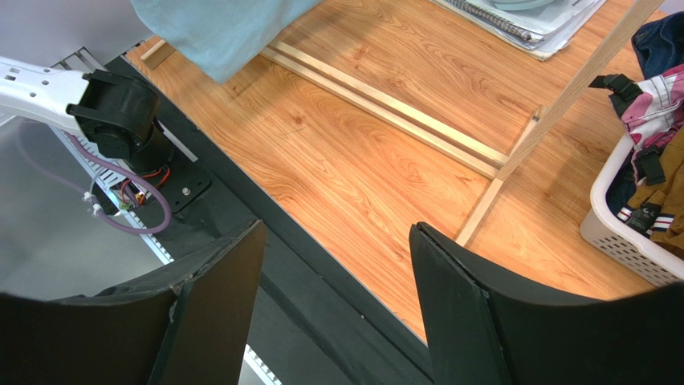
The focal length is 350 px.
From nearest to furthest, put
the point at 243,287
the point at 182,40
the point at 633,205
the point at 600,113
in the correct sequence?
the point at 243,287
the point at 633,205
the point at 182,40
the point at 600,113

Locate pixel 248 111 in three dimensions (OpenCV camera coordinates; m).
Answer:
(-0.144, -0.127, 0.556)

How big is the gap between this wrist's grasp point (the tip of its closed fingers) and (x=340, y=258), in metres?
0.31

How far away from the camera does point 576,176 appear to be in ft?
1.57

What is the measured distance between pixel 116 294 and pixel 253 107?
52.1cm

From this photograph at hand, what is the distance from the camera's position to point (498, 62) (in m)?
0.57

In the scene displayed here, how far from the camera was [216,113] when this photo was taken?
21.96 inches

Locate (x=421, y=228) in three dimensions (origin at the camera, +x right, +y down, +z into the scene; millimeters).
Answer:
(32, 15, 132)

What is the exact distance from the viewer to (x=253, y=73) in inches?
23.24

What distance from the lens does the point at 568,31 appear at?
580mm

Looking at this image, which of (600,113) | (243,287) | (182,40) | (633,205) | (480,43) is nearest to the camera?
(243,287)

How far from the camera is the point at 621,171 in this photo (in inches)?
14.55

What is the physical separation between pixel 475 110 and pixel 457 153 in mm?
99

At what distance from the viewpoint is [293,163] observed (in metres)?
0.51

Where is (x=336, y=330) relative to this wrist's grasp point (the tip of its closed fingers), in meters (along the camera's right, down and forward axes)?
(-0.001, 0.149, 0.257)

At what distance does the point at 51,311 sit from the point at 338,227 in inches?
16.73

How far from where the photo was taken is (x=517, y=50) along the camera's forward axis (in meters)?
0.58

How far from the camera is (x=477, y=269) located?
0.09 metres

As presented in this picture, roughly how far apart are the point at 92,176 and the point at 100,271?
154 millimetres

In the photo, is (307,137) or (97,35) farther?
(97,35)

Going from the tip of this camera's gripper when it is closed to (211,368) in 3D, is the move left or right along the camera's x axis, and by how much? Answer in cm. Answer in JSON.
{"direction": "left", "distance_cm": 3.2}

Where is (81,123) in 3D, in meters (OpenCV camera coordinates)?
(-0.286, -0.075, 0.382)

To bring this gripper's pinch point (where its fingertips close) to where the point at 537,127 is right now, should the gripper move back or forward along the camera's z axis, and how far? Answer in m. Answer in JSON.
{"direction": "forward", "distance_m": 0.205}

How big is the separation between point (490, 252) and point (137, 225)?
0.48 metres

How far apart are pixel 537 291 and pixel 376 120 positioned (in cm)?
47.8

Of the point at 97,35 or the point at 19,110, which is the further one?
the point at 97,35

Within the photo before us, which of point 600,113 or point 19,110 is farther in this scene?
point 600,113
